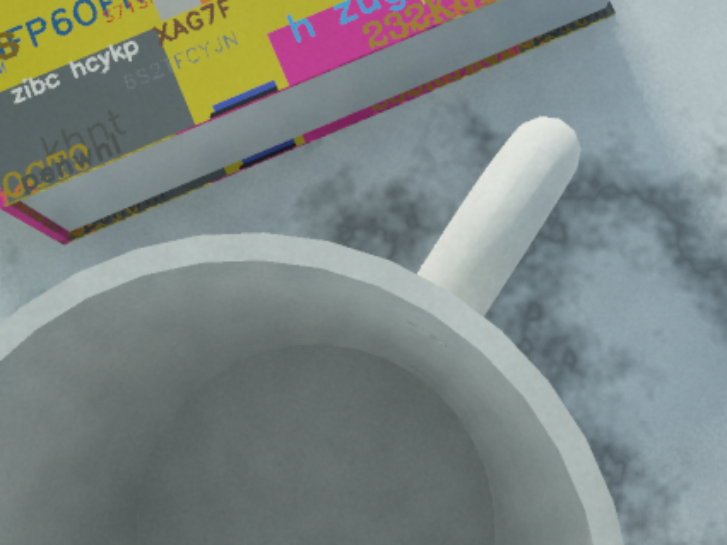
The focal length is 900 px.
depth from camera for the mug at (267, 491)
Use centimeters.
I'd say 18.2 cm.
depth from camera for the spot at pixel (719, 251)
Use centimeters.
It's 19.3 cm away.
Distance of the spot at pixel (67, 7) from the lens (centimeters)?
The spot at pixel (67, 7) sits about 17.0 cm away.
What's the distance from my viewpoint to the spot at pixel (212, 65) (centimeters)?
16.7 cm from the camera.
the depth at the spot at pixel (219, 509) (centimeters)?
Depth: 18.2 cm.
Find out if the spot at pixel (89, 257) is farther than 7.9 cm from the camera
Yes
